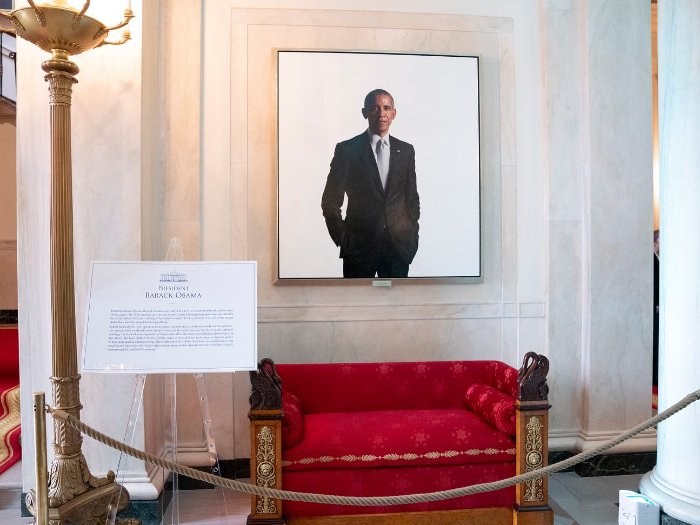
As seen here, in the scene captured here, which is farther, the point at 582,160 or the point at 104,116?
the point at 582,160

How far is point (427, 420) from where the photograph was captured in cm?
350

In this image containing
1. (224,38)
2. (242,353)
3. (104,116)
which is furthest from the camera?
(224,38)

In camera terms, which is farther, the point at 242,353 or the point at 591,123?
the point at 591,123

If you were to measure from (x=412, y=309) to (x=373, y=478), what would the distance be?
1378mm

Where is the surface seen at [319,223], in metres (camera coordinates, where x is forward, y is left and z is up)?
(4.11, 0.22, 0.28)

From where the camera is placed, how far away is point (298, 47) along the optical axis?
414 cm

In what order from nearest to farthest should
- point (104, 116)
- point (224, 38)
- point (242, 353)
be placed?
point (242, 353) → point (104, 116) → point (224, 38)

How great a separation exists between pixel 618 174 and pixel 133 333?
11.7 feet

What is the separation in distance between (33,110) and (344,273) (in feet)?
7.30

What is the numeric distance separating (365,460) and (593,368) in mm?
2057

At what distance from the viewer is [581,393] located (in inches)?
173

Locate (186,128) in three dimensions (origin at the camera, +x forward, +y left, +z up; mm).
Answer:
(4021, 1154, 940)

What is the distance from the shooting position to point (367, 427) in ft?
11.3

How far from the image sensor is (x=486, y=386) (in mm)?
3823

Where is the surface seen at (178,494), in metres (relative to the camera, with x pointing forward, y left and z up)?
(3.87, 1.16, -1.57)

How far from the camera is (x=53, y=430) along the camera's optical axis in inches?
123

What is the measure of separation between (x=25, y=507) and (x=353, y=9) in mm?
3960

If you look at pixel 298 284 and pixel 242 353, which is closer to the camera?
pixel 242 353

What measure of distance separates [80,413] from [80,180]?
140 centimetres

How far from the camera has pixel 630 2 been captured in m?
4.34

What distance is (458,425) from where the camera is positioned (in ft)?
11.3

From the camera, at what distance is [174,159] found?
4019mm
